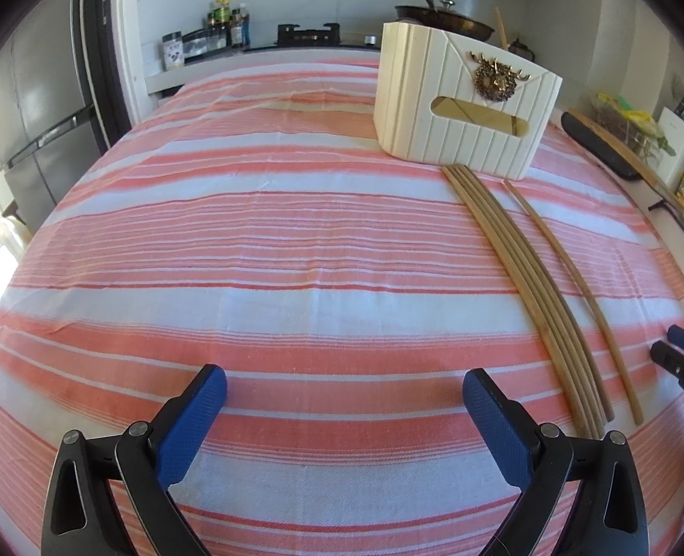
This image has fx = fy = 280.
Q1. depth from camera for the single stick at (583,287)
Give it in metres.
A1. Around 0.147m.

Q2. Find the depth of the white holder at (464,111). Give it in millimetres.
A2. Estimated at 186mm.

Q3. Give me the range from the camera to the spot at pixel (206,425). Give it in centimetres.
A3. The depth is 8.2cm.

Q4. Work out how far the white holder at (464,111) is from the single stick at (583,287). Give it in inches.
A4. The distance is about 6.5in.

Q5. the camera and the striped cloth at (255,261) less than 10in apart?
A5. yes

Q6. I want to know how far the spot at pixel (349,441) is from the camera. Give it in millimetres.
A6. That's 94mm.

